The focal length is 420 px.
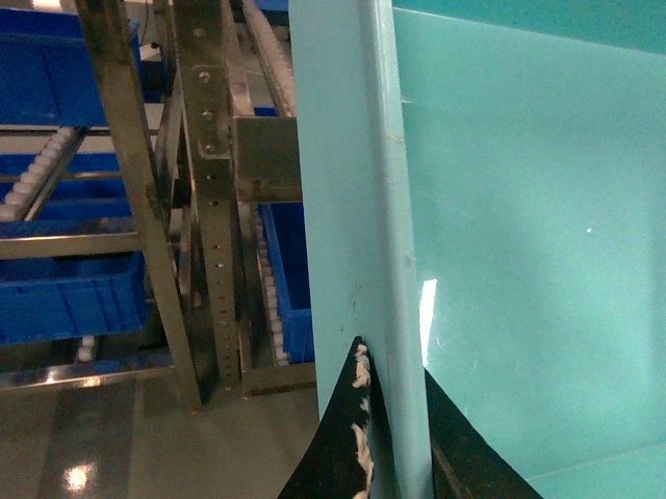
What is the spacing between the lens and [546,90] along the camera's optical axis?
20.6 cm

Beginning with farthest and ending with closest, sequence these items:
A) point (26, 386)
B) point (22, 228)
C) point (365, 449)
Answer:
1. point (26, 386)
2. point (22, 228)
3. point (365, 449)

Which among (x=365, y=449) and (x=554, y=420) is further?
(x=554, y=420)

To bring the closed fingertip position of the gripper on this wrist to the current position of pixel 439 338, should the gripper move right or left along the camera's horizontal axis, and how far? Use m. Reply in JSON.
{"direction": "right", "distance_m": 0.031}

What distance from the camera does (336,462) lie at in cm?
6.1

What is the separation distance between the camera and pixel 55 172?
2.424ft

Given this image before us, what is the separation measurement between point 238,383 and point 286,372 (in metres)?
0.349

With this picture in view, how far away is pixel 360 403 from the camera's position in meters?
0.069

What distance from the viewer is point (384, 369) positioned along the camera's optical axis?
0.074 meters

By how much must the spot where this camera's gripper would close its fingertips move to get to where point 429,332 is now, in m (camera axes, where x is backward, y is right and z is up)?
(-0.072, 0.027, -0.009)

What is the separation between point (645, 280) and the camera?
211 millimetres

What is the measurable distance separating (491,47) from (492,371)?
0.151 meters

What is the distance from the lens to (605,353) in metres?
0.194

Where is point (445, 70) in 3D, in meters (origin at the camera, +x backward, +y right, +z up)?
(-0.193, 0.048, 0.086)

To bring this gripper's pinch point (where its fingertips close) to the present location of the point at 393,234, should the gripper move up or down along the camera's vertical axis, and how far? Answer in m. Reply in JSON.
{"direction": "up", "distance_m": 0.026}

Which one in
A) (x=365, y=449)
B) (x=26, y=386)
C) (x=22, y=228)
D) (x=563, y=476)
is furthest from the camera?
(x=26, y=386)

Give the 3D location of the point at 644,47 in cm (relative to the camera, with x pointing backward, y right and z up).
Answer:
(-22.6, 16.4, 11.3)

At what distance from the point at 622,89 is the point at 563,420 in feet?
0.566

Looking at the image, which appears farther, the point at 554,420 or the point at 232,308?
the point at 232,308

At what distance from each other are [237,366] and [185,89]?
73.2 centimetres

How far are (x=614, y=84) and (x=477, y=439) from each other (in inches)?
9.02

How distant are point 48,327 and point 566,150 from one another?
98.9cm

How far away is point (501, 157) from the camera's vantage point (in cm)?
19.4

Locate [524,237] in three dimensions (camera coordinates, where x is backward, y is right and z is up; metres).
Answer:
(-0.191, 0.084, 0.008)

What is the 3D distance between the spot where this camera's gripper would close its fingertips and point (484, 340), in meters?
0.093

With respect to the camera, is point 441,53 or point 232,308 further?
point 232,308

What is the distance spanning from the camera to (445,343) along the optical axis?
172mm
